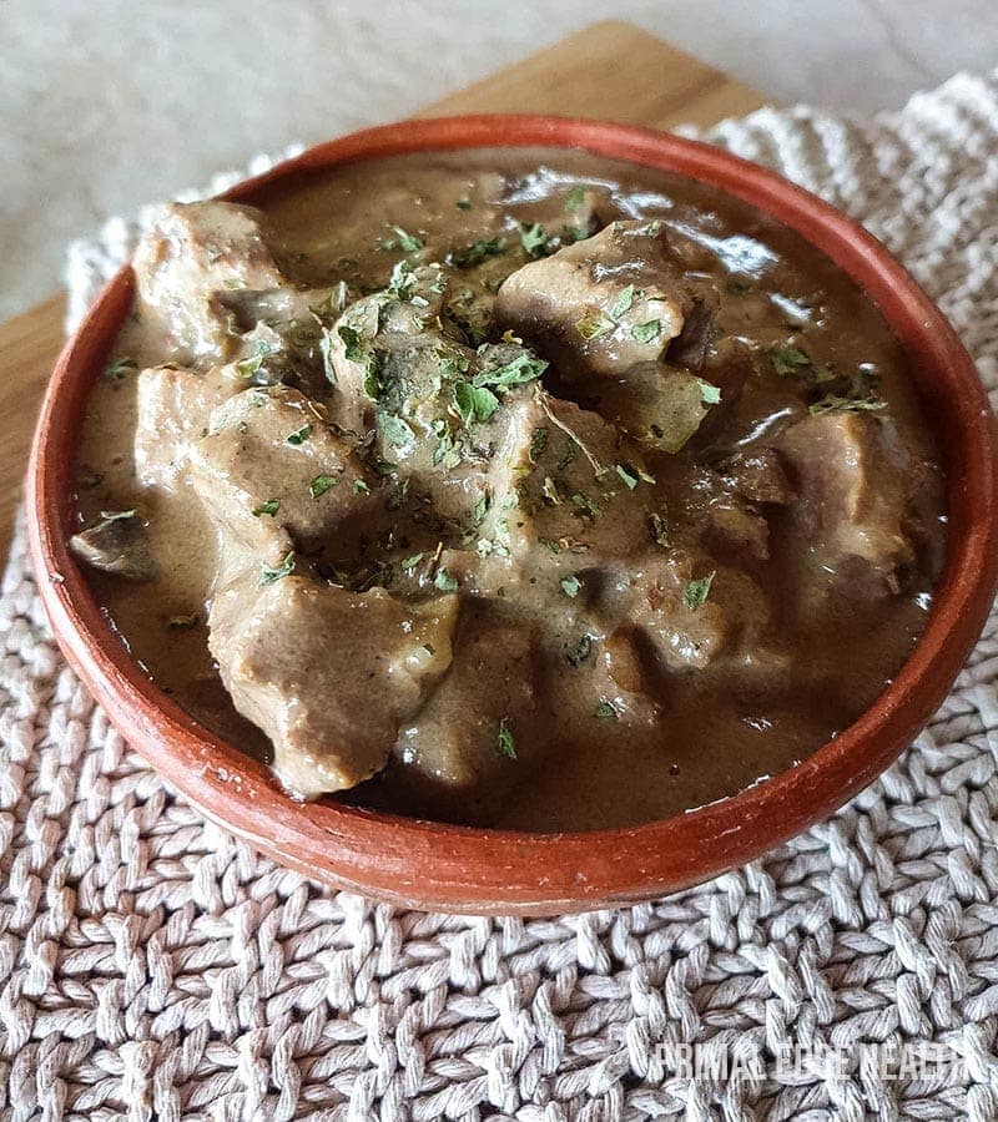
### How distant is the chopped parsley garnish at (847, 404) from the piece of cooked meat at (326, 671)? Don't use digits.
four inches

### Which is at less depth: the piece of cooked meat at (326, 671) or the chopped parsley garnish at (847, 404)?
the piece of cooked meat

### Checking: how far is pixel (560, 809) from my camera right now? Don't use digits.
nine inches

### Next: pixel (570, 761) or pixel (873, 203), which is closer to the camera?
pixel (570, 761)

### Please give distance of pixel (560, 809) from pixel (873, 203). Don't use digits.
seven inches

### Report the depth value at pixel (759, 485). Don't use digits.
ten inches

